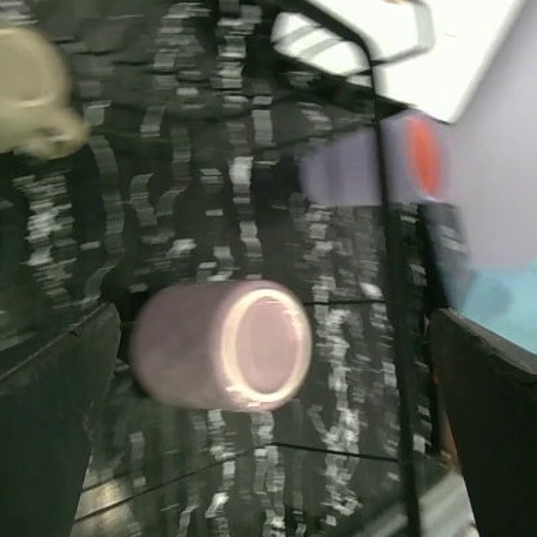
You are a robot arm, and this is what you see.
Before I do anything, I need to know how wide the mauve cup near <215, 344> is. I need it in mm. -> 77
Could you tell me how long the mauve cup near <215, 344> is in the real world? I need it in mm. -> 128
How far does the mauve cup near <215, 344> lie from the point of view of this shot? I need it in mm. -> 311
